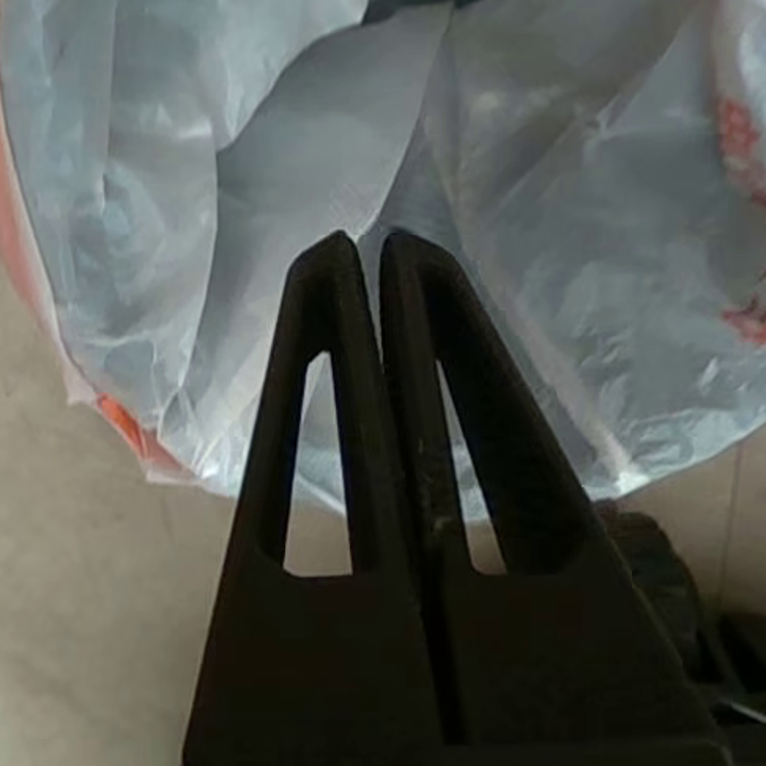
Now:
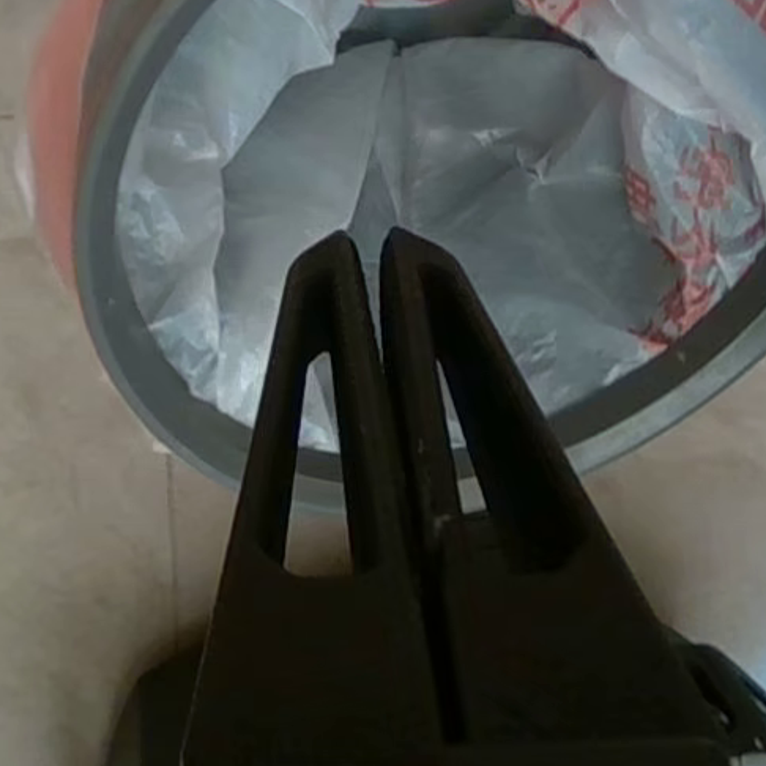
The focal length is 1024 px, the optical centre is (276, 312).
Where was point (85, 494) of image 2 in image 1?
[178, 523]
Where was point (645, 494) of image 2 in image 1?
out of view
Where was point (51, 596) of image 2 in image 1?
[153, 633]
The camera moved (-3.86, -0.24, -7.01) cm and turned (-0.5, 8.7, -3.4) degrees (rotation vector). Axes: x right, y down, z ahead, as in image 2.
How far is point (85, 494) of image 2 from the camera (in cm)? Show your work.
Match in image 1: (178, 523)
Lens distortion: small
Corrected for the turn = (178, 523) rotated by (0.5, -8.7, 3.4) degrees = (5, 508)
Disparity in x = 5 - 85 = -80 px
Pixels from centre = 5 - 276 = -271 px
Depth = (focal length * move right - pixels from centre * move ahead) / disparity = (1024 * (-3.86) - (-271) * (-7.01)) / (-80) = (-3952.64 - 1899.71) / (-80) = -5852.35 / (-80) = 73.2 cm
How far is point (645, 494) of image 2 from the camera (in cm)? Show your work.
Match in image 1: out of view, so can't triangulate
Depth ≈ 80.8 cm
